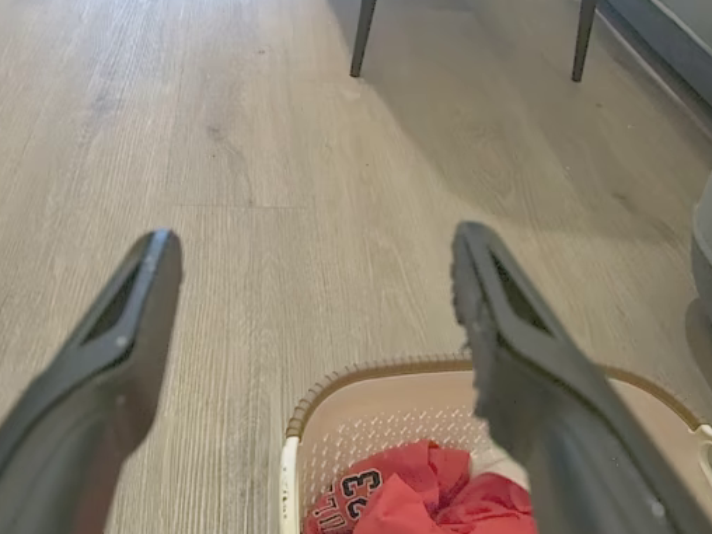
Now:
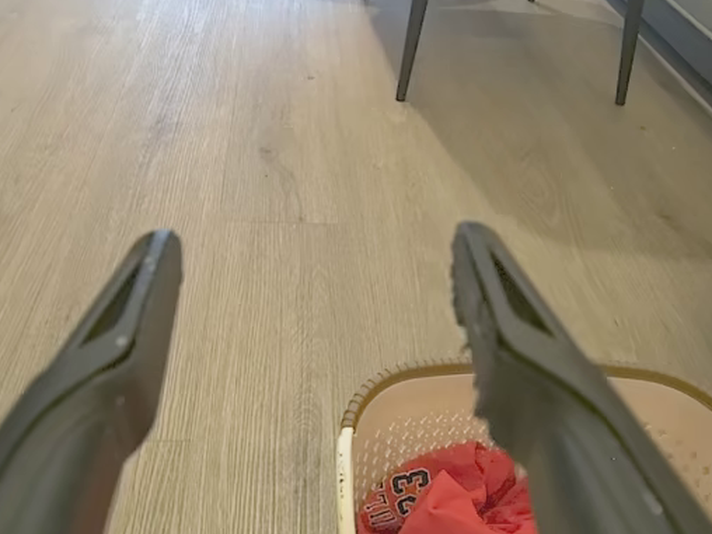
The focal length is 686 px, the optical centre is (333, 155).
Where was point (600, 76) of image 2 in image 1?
[557, 51]
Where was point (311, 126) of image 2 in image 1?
[262, 104]
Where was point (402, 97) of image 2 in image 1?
[357, 72]
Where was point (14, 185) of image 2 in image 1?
out of view
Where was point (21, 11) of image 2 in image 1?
out of view
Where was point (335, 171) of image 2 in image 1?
[287, 151]
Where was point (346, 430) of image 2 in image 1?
[292, 440]
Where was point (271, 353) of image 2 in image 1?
[217, 347]
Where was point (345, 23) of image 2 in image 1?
out of view
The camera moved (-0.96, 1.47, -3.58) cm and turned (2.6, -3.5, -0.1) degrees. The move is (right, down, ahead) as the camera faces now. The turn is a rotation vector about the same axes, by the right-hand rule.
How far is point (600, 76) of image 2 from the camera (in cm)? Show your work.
Match in image 1: (557, 51)
Lens distortion: small
Without the rotation = (557, 51) rotated by (-2.6, 3.5, 0.1) degrees = (603, 81)
Disparity in y = 81 - 76 = 5 px, too small to triangulate
Estimated depth ≈ 126.5 cm
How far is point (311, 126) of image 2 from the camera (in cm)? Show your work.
Match in image 1: (262, 104)
Lens distortion: small
Without the rotation = (262, 104) rotated by (-2.6, 3.5, 0.1) degrees = (304, 135)
Disparity in y = 135 - 126 = 9 px, too small to triangulate
Estimated depth ≈ 105.5 cm
